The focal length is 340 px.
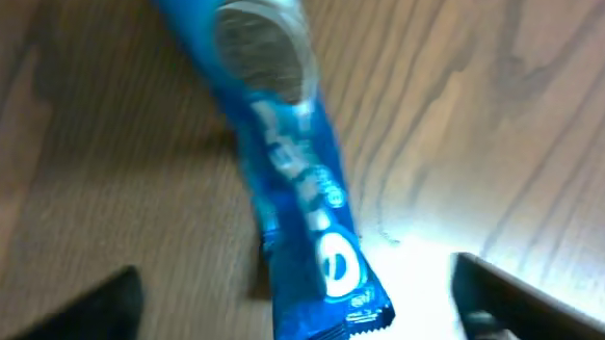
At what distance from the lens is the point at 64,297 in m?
0.136

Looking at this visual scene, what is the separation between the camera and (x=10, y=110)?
131mm

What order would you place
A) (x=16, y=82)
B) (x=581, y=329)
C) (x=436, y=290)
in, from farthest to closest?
(x=436, y=290), (x=16, y=82), (x=581, y=329)

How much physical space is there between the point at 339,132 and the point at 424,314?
10.8 centimetres

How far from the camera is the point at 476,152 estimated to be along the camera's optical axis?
0.178m

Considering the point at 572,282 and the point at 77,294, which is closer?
the point at 77,294

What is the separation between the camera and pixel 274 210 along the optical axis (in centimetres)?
14.8

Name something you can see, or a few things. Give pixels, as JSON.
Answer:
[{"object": "blue cookie packet", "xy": [292, 178]}]

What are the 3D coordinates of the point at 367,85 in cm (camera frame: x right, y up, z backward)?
(3.2, 4.1, -16.6)

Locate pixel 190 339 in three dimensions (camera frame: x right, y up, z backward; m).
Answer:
(-0.049, -0.074, -0.146)

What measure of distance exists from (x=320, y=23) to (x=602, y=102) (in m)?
0.162

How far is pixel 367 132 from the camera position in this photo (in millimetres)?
165

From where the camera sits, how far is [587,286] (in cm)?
20.0

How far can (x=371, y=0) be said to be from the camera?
161mm

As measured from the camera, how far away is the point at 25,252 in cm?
13.0

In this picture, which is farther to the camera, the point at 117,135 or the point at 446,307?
the point at 446,307

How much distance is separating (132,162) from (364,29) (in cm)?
12.3

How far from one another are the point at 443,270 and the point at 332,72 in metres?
0.120
